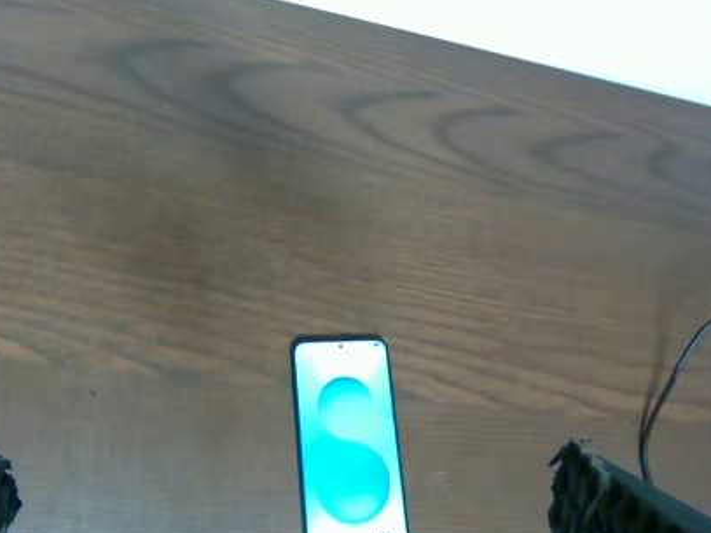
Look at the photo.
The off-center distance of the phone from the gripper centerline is 4.3 centimeters to the right.
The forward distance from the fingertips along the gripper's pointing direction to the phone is 24.7 centimeters.
